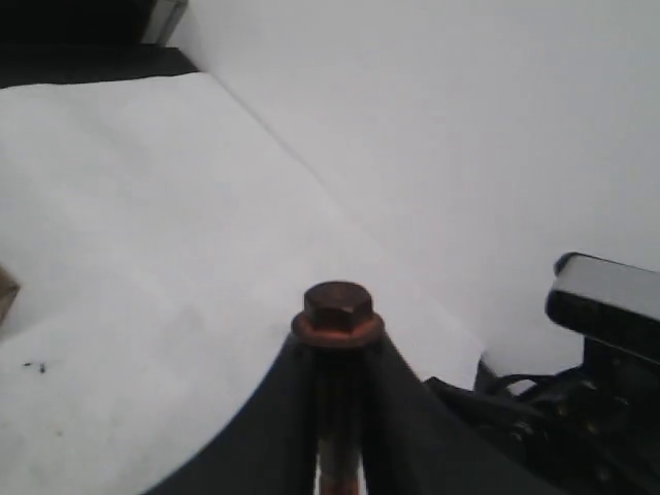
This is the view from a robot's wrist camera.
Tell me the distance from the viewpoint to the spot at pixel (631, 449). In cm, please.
approximately 21.1 centimeters
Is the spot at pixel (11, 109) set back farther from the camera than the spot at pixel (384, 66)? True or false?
false
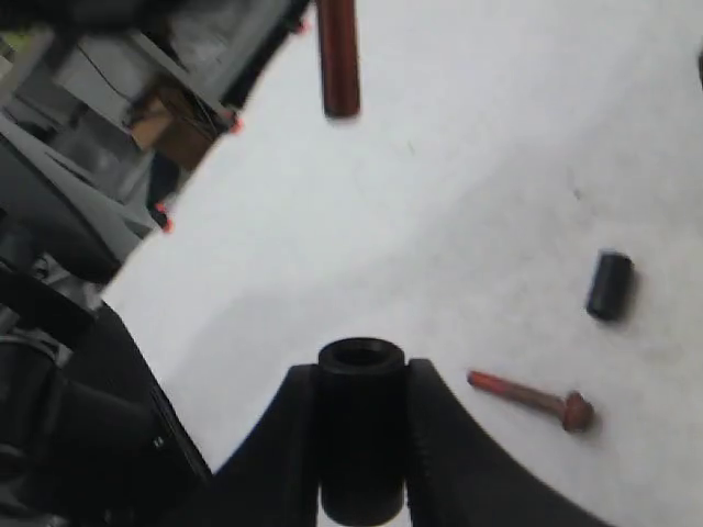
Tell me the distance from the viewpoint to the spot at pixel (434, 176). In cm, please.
approximately 35.2 centimeters
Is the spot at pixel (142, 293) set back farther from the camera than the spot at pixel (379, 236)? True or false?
true
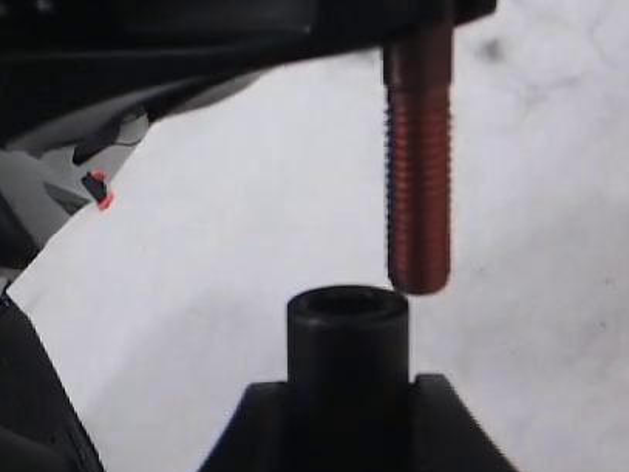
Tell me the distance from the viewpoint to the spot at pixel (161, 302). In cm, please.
approximately 52.8 centimeters
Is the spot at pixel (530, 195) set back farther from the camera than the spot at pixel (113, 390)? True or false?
false
